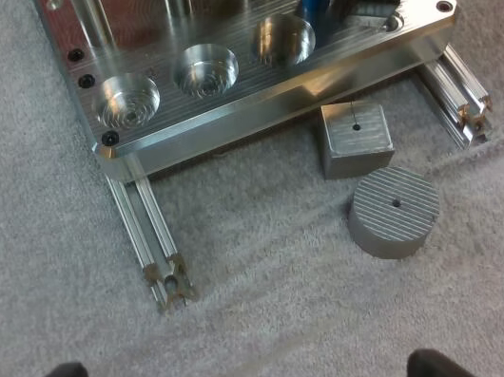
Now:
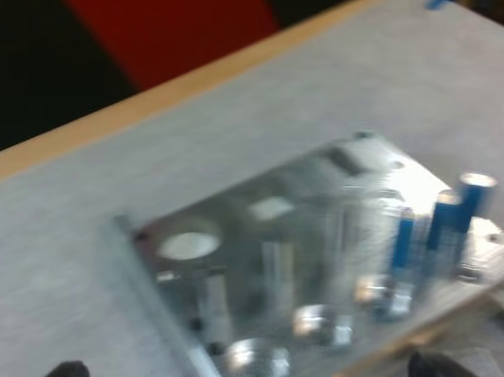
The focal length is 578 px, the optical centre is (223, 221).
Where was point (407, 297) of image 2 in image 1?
[309, 41]
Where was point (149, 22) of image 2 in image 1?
out of view
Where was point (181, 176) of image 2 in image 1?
out of view
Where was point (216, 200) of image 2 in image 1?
out of view
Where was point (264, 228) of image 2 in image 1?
out of view
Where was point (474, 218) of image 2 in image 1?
out of view
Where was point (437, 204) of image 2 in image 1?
out of view
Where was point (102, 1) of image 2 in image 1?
out of view
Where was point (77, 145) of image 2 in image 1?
out of view
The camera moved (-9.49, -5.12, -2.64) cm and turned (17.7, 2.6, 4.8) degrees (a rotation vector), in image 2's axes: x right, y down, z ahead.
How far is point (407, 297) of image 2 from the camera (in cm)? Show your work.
Same point in image 1: (309, 41)
Lens distortion: small
Without the rotation = (309, 41) rotated by (-17.7, -2.6, -4.8) degrees = (272, 220)
Parallax in x = 272 - 407 = -135 px
Pixels from centre = 272 - 223 = 49 px
Depth = (focal length * move right - pixels from centre * move ahead) / parallax = (578 * (-9.49) - 49 * (-2.64)) / (-135) = (-5485.22 - (-129.36)) / (-135) = -5355.86 / (-135) = 39.7 cm
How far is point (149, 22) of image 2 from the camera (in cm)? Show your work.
Same point in image 1: out of view, so can't triangulate
Depth ~ 98.0 cm
